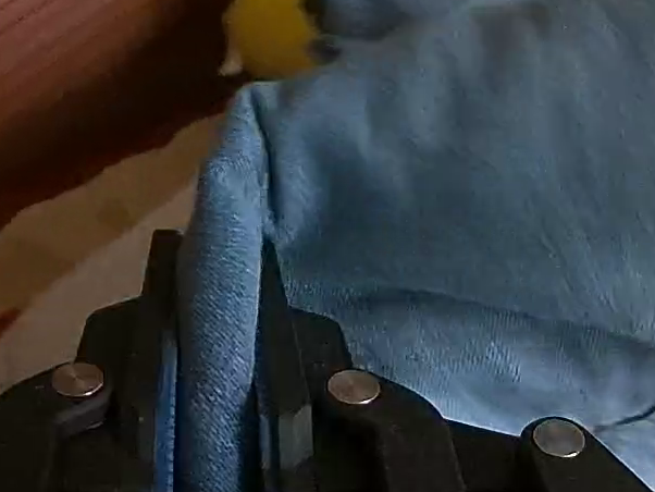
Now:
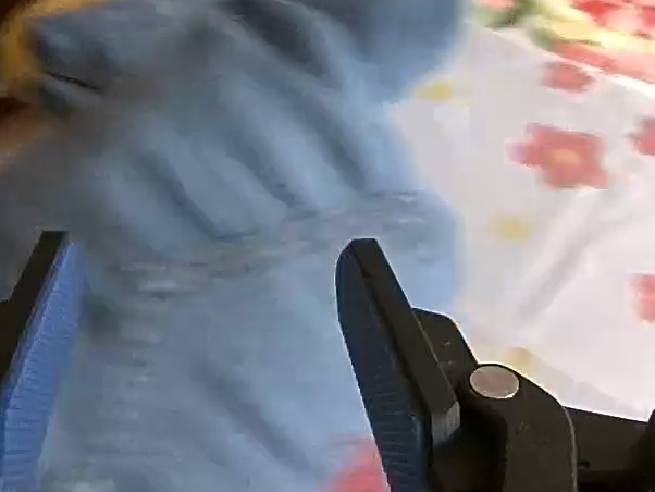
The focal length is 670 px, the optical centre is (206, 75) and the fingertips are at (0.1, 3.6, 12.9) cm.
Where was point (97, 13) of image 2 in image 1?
out of view
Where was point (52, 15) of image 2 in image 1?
out of view
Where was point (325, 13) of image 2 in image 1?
out of view
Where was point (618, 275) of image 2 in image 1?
out of view
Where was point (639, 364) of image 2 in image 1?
out of view
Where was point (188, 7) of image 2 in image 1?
out of view
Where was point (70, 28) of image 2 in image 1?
out of view
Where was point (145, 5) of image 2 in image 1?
out of view
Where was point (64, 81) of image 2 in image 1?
[342, 35]
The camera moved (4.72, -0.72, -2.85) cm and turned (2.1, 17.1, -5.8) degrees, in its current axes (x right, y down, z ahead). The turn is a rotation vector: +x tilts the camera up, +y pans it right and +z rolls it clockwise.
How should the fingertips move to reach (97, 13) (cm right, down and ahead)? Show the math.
In image 1: out of view, so can't triangulate
Depth by eye ~ 35.9 cm
Right of the camera = (x - centre x) * depth / focal length = (97 - 206) * 35.9 / 670 = -5.8 cm
Down from the camera = (y - centre y) * depth / focal length = (13 - 75) * 35.9 / 670 = -3.3 cm
Offset = (right, down, depth) - fingertips = (-5.8, -3.3, 35.9) - (0.1, 3.6, 12.9) = (-5.9, -6.9, 23.0) cm
Between the fingers? no
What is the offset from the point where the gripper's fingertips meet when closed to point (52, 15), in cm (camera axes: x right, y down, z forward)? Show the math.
In image 1: out of view, so can't triangulate
Depth by eye ~ 35.3 cm
Right of the camera ~ -8.3 cm
Down from the camera ~ -3.2 cm
Offset = (right, down, depth) - fingertips = (-8.3, -3.2, 35.3) - (0.1, 3.6, 12.9) = (-8.4, -6.8, 22.4) cm
Between the fingers? no
